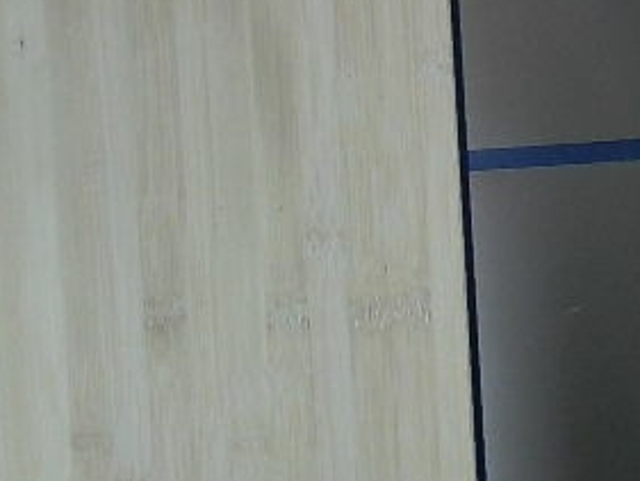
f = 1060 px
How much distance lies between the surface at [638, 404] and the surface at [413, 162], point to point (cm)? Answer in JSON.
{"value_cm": 15.8}
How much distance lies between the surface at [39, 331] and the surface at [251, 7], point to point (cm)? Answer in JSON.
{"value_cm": 18.4}
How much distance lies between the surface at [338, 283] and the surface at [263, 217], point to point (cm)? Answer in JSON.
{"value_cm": 4.7}
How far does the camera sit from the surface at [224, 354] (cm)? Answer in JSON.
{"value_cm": 51.6}
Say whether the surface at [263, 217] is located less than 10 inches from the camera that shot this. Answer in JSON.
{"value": false}
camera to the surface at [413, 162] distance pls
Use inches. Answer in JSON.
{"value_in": 19.4}
